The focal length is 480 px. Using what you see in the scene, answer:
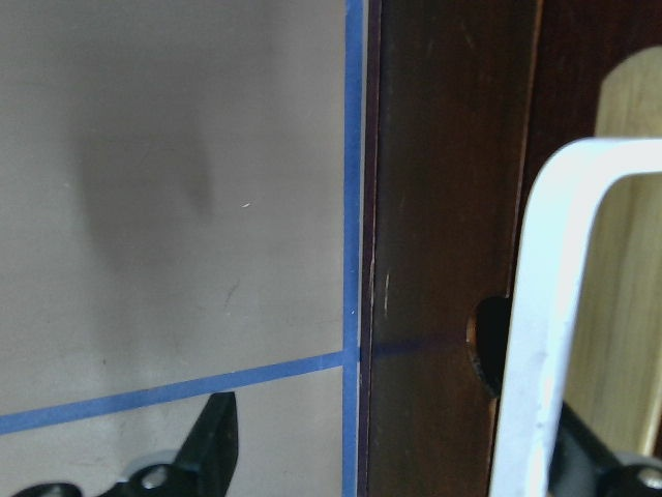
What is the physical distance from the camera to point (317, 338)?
0.931 ft

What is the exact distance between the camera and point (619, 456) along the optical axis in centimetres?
13.1

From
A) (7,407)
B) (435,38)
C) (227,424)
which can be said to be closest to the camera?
(227,424)

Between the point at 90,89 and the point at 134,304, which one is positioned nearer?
the point at 90,89

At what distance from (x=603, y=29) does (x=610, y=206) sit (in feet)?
0.17

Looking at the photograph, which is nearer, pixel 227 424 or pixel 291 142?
pixel 227 424

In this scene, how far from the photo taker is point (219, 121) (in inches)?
9.25

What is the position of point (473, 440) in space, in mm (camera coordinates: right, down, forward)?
(62, 84, 212)

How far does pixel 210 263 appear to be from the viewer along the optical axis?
0.25 meters

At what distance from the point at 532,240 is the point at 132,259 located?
188mm

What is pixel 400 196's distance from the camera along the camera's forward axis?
23.7 cm

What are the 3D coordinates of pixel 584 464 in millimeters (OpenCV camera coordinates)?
(59, 50, 112)

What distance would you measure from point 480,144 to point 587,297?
7.6 centimetres

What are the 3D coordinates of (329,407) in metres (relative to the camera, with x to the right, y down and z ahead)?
(-0.003, 0.097, 0.297)

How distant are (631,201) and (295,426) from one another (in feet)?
0.76

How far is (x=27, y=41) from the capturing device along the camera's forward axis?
198 millimetres

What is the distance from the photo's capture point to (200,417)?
130mm

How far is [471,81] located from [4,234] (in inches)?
8.25

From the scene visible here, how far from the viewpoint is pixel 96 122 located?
0.22m

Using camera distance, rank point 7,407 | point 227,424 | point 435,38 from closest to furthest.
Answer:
point 227,424 < point 435,38 < point 7,407

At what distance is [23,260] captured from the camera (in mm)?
218

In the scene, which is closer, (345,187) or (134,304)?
(134,304)

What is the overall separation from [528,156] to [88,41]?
18.7 centimetres
